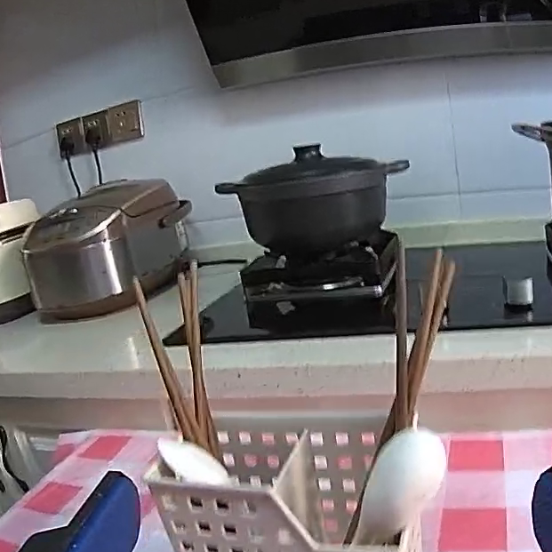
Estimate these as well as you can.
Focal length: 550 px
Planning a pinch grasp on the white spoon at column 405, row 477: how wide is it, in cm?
It's about 3 cm across.

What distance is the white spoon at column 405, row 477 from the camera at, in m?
Somewhere near 0.27 m.

